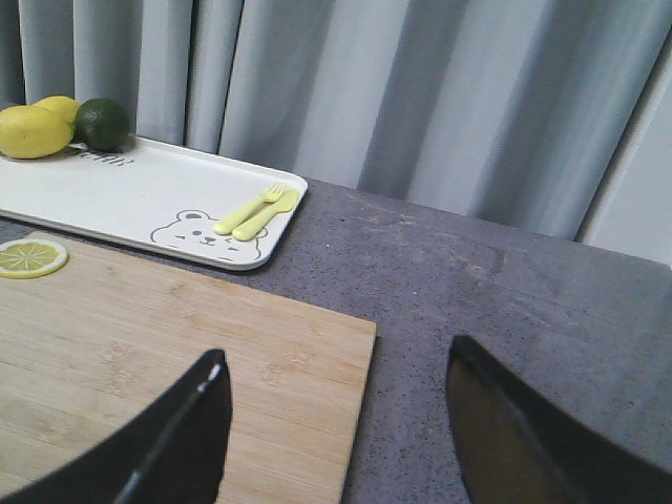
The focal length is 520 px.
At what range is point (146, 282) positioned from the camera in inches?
17.25

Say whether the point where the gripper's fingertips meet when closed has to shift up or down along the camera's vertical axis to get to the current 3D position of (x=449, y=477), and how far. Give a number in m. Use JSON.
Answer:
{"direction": "down", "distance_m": 0.124}

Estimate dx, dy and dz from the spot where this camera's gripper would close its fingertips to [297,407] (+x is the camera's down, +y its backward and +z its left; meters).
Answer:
(0.080, -0.230, 0.026)

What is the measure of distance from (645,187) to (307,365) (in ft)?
1.798

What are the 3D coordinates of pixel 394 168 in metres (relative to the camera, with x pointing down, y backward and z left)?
(-0.109, -0.791, -0.094)

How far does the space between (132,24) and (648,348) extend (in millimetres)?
781

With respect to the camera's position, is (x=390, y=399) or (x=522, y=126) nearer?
(x=390, y=399)

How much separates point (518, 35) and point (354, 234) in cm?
32.6

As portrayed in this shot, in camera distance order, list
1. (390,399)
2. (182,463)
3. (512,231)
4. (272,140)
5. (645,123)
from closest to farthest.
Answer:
1. (182,463)
2. (390,399)
3. (645,123)
4. (512,231)
5. (272,140)

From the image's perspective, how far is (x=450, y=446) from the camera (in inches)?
14.34

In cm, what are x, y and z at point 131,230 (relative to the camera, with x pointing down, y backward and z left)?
(-1.0, -53.1, 20.5)

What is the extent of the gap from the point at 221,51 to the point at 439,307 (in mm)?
464

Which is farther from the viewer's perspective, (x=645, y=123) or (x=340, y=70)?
(x=340, y=70)

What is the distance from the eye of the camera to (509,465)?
3.09 inches

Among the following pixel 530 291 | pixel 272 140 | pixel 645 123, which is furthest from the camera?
pixel 272 140

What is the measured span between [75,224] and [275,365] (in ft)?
0.880

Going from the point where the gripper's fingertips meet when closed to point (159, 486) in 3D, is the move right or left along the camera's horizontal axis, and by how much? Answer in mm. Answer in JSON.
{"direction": "left", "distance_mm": 26}

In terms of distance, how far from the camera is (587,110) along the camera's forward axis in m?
0.685

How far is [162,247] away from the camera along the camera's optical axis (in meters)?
0.500

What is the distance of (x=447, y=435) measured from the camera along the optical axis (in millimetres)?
374

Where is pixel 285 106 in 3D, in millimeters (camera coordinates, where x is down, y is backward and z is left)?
(-203, -788, 72)

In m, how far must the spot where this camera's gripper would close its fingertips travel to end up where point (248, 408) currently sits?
0.242

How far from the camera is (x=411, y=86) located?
0.728 meters

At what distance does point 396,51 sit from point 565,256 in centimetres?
35.2

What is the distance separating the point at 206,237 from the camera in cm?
54.6

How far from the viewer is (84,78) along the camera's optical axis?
30.67 inches
